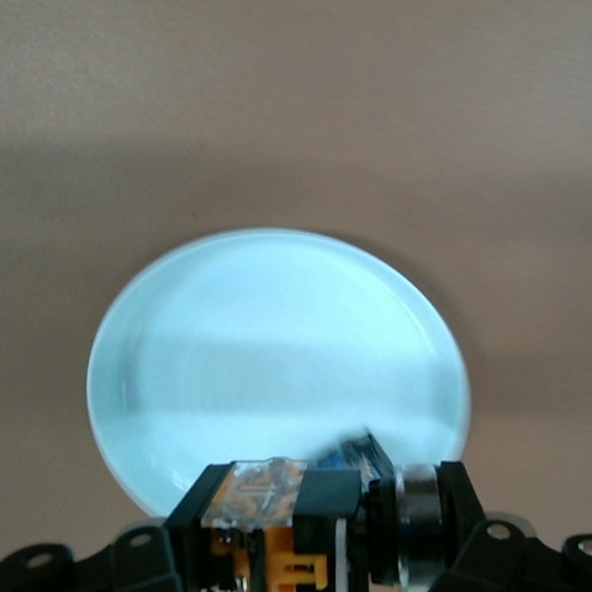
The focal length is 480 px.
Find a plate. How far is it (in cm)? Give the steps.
Location: (262, 342)
Edge pixels: (87, 394), (446, 325)
Apparent size = sqrt((446 - 87)^2 + (394 - 325)^2) = 366 px
Real size ≈ 17.4 cm
Depth = focal length * real size / apparent size = 480 * 17.4 / 366 = 22.8 cm
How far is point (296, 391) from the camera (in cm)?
24.7
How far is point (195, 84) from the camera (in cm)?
20.1
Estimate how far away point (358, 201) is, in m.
0.22
